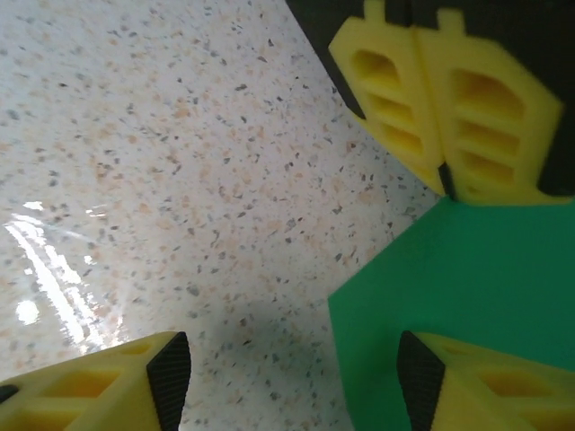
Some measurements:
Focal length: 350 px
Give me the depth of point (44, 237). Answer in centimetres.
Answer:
12.1 cm
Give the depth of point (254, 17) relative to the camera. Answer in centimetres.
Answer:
13.8 cm
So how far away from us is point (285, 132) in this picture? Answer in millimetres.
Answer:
133 mm
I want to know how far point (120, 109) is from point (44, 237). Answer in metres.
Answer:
0.053 m
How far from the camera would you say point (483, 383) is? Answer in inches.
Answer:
2.5 in
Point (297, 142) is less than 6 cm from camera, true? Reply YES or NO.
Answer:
NO
